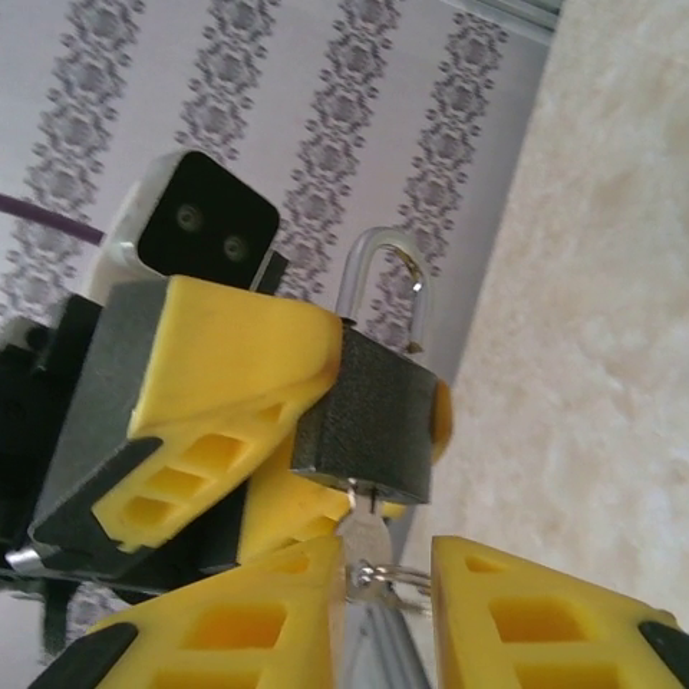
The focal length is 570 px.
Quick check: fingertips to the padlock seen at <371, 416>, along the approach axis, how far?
approx. 2.1 cm
